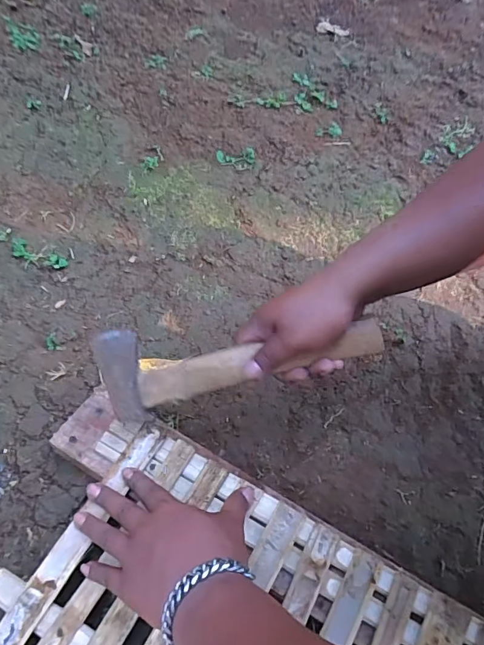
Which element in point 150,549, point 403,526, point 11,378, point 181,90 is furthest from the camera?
point 181,90

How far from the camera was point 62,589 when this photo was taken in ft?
1.225

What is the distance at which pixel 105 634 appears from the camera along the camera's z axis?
14.02 inches

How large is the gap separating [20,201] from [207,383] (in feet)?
1.661

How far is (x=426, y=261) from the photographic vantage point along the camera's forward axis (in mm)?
369

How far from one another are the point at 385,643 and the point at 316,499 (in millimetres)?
152

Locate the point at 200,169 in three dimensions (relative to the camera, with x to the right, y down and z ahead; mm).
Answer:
(-70, -256, 772)

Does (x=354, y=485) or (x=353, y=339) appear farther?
(x=354, y=485)

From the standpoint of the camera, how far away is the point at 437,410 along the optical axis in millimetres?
567

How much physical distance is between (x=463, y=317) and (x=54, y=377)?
0.573 metres

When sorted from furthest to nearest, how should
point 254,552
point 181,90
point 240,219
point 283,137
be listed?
point 181,90 > point 283,137 > point 240,219 > point 254,552

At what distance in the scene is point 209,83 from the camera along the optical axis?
934 millimetres

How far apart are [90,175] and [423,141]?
609 millimetres

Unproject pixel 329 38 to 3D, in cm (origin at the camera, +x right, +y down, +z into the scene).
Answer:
(20.2, -65.8, 109.8)

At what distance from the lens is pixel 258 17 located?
45.99 inches

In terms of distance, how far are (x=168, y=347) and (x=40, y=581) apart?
0.299 m

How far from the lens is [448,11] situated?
121.2 cm

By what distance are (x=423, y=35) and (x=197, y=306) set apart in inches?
38.42

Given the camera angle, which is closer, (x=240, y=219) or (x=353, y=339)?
(x=353, y=339)

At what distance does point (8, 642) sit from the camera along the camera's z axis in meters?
0.348

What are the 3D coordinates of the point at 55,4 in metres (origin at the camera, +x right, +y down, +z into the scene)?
(-0.454, -0.766, 1.141)

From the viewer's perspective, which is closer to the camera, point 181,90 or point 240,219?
point 240,219

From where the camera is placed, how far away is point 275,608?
0.253 metres
